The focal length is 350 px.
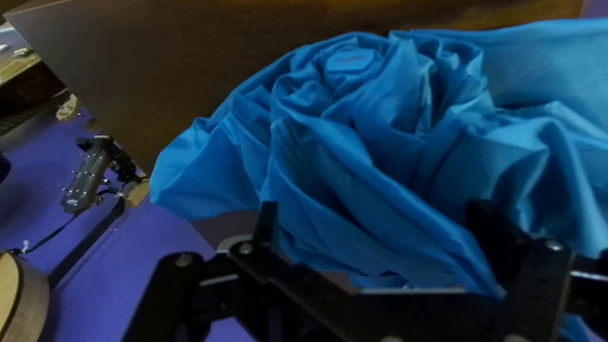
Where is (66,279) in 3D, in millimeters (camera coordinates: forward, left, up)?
(634, 436, -194)

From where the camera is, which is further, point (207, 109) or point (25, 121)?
point (25, 121)

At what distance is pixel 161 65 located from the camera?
0.243m

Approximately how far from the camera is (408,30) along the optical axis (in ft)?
0.538

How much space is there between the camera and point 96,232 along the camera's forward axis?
675 millimetres

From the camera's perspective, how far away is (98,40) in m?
0.248

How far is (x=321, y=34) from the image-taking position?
18.1 cm

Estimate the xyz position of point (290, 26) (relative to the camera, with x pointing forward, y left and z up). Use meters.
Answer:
(0.183, 0.008, 0.077)

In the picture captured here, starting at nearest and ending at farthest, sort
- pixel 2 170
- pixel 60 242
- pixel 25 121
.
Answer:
pixel 60 242 < pixel 2 170 < pixel 25 121

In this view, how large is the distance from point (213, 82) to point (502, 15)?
0.170 meters

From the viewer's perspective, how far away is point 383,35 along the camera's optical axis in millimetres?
170

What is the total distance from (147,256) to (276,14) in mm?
586

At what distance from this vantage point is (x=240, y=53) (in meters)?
0.209

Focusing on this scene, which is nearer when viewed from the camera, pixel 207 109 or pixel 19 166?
pixel 207 109

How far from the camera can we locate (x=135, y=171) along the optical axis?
2.451ft

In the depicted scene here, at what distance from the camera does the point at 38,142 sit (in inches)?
40.74

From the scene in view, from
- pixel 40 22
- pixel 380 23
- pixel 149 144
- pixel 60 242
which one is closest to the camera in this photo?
pixel 380 23

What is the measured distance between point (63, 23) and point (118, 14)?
0.195ft

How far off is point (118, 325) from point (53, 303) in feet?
0.496

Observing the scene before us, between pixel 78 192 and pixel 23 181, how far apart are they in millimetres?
379

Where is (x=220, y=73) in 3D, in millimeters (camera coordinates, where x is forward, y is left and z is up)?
(227, 56, 65)

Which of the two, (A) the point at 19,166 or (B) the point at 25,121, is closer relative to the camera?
(A) the point at 19,166

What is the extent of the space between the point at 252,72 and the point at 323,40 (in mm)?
55
